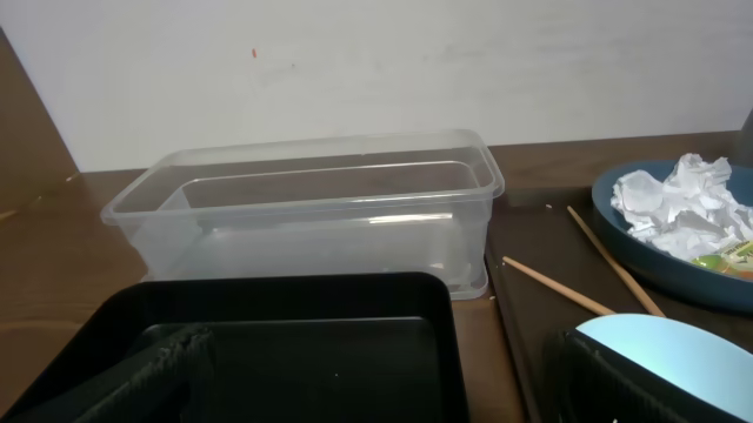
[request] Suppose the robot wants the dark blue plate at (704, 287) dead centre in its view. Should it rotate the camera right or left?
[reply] right
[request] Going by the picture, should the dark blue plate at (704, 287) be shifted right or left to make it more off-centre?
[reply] right
